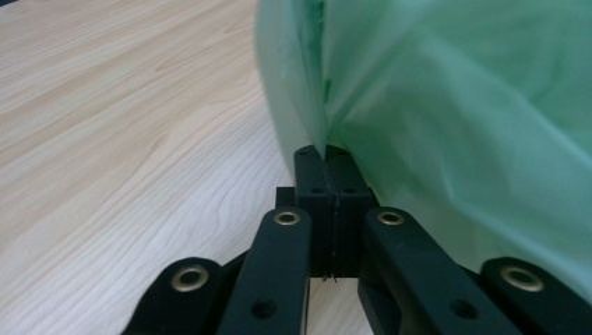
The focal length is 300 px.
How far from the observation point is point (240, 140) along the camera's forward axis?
217mm

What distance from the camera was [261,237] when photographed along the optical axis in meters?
0.07

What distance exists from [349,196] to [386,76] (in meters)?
0.06

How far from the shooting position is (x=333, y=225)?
0.09 m

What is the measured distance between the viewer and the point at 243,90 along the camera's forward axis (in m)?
0.25

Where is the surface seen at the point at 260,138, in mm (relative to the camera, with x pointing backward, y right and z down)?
(-219, -26, -21)

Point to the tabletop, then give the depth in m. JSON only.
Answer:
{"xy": [126, 140], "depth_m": 0.213}

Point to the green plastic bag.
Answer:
(454,105)

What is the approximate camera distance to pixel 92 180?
0.19 m

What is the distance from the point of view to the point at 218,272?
0.06 metres

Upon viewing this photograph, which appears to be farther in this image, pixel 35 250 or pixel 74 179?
pixel 74 179

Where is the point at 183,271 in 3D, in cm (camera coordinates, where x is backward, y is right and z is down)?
(-6.1, -2.3, 2.1)

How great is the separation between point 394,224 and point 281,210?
2.9 centimetres

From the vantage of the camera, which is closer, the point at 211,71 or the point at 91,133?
the point at 91,133

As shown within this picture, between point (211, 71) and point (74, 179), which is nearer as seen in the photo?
point (74, 179)

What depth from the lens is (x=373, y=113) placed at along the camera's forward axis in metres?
0.13

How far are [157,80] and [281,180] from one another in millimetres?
140

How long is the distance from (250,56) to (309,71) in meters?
0.17

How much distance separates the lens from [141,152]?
0.681ft
